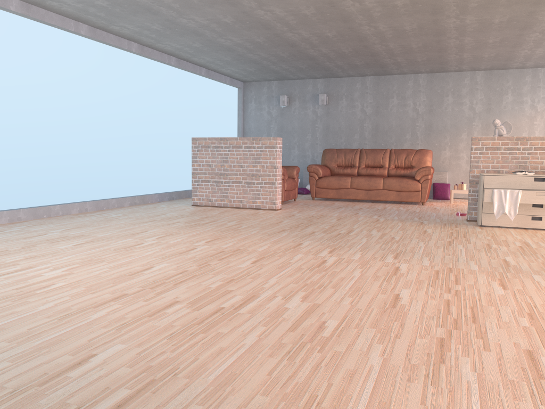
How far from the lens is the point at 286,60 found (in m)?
8.30

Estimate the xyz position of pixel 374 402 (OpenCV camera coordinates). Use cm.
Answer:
(32, 62, 149)

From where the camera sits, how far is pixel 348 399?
4.92ft

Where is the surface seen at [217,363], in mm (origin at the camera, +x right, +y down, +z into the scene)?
(-204, 590, 1746)

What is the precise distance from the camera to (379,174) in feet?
28.6

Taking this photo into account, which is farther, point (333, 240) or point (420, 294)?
point (333, 240)

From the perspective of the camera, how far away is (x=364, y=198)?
8.29m

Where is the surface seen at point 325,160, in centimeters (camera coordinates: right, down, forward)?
(104, -87, 921)

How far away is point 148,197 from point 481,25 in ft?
17.7

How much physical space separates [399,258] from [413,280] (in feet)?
2.30

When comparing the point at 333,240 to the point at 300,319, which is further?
the point at 333,240

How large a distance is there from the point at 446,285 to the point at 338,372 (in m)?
1.46

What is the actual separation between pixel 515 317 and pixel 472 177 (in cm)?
389

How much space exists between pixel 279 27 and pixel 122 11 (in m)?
1.98

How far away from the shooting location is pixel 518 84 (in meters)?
8.81

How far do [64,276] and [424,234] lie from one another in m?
3.44

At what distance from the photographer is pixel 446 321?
7.33 feet

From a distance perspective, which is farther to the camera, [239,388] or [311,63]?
[311,63]

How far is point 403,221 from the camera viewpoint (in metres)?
5.82

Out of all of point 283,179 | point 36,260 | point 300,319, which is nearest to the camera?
point 300,319

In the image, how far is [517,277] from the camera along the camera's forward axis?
312cm

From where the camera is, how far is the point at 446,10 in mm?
5428

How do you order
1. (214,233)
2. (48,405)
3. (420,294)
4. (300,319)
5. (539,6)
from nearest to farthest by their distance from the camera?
(48,405), (300,319), (420,294), (214,233), (539,6)
